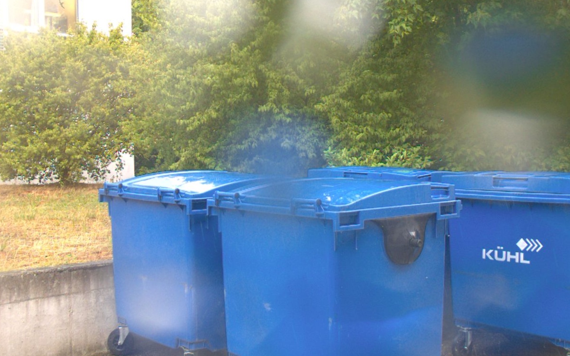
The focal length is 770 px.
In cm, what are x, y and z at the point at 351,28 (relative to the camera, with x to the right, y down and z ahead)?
(90, -192, 1037)

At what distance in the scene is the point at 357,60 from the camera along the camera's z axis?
10.3 meters

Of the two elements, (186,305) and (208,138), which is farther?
(208,138)

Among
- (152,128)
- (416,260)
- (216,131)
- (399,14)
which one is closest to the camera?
(416,260)

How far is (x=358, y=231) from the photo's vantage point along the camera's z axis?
3.97 metres

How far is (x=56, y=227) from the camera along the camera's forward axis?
8876 mm

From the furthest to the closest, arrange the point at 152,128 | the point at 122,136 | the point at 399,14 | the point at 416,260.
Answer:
the point at 122,136
the point at 152,128
the point at 399,14
the point at 416,260

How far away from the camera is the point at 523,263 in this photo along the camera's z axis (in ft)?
17.2

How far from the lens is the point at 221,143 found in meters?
10.6

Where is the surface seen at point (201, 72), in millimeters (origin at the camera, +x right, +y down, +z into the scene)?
(-1133, -1364, 10378)

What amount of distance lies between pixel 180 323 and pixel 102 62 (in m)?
10.2

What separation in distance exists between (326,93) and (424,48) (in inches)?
63.1

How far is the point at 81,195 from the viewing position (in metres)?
13.4

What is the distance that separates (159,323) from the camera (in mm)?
5439

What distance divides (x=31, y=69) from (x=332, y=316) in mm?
11518

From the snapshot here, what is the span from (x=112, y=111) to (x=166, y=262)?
31.5ft

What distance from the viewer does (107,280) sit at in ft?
18.9

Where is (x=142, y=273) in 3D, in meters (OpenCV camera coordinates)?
(-0.98, 0.62, 5.25)

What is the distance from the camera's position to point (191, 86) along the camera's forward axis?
10.0m

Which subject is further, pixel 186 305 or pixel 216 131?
pixel 216 131

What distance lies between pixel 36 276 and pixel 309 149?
15.7 ft

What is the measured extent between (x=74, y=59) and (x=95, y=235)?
23.1ft

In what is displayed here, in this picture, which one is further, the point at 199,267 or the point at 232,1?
the point at 232,1
